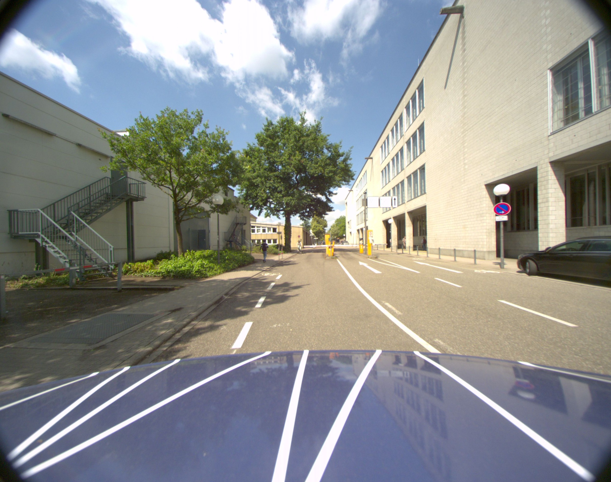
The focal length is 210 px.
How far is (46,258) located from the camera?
8.64 m

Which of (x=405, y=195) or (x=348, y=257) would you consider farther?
(x=405, y=195)

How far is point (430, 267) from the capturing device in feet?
40.3

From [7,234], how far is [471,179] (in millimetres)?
23876

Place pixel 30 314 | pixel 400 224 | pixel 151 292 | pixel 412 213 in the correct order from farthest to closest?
pixel 400 224 → pixel 412 213 → pixel 151 292 → pixel 30 314

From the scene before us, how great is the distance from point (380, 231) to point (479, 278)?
30.1 metres

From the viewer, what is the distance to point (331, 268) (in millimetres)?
12827

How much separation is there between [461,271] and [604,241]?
245 inches

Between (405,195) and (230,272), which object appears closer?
(230,272)

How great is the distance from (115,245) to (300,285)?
1162 cm

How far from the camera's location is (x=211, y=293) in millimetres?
6921

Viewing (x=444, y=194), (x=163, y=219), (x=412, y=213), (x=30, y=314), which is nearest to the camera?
(x=30, y=314)

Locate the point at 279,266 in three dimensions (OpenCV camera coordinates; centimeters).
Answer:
(-184, 156, 1462)

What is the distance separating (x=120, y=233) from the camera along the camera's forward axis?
496 inches

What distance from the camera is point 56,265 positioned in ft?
31.5

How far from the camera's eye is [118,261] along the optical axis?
1251 centimetres

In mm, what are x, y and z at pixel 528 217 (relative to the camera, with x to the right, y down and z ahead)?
(15386, -1803, 14893)

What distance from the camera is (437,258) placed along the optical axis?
55.8ft

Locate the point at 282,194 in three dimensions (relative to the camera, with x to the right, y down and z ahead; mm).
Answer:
(-2847, -5886, 25722)

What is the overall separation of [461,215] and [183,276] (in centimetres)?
1817

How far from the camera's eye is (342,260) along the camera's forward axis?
17.5m

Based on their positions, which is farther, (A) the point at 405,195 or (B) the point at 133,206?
(A) the point at 405,195

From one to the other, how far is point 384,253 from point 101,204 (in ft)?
81.9
